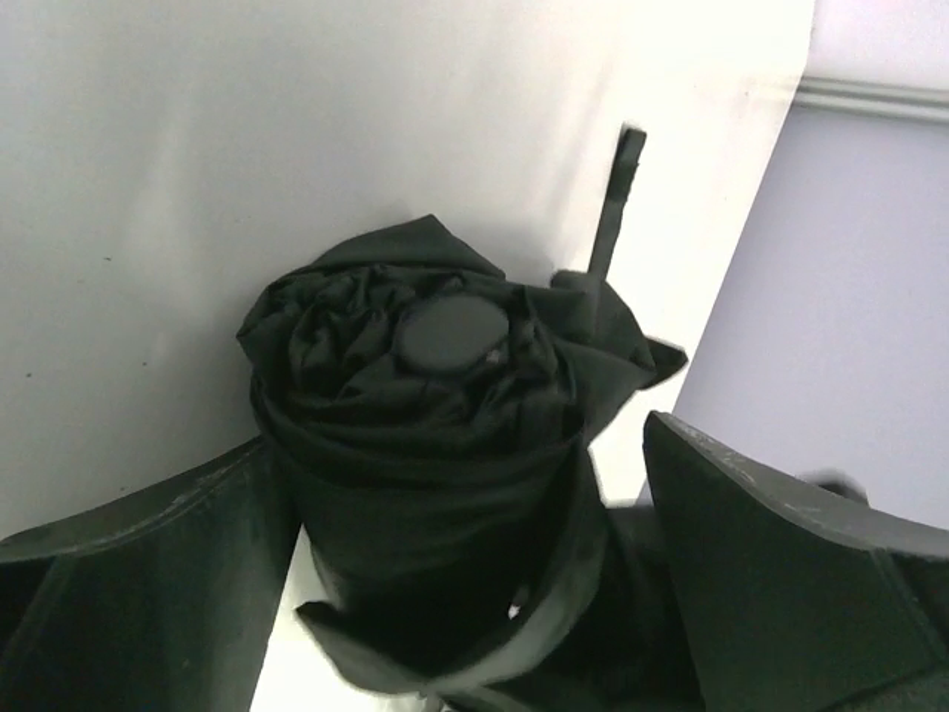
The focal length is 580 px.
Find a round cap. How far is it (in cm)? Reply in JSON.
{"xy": [450, 333], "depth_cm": 11.2}
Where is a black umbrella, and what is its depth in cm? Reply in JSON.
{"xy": [430, 401], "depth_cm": 10.4}
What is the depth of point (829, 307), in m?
0.706
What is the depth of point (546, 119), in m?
0.208
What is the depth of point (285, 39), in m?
0.111
